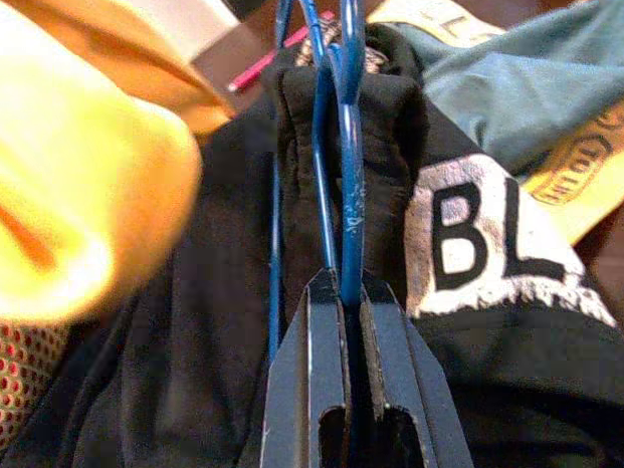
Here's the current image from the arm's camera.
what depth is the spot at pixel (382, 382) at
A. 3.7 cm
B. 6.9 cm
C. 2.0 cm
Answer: B. 6.9 cm
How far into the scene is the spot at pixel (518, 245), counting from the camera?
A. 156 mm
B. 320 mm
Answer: A. 156 mm
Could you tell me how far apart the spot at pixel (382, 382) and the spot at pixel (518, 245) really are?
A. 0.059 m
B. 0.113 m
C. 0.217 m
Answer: B. 0.113 m
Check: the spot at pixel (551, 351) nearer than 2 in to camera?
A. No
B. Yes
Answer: A. No
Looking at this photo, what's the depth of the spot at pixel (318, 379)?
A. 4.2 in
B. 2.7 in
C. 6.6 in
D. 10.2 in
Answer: B. 2.7 in
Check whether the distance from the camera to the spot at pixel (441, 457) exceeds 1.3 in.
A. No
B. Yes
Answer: B. Yes
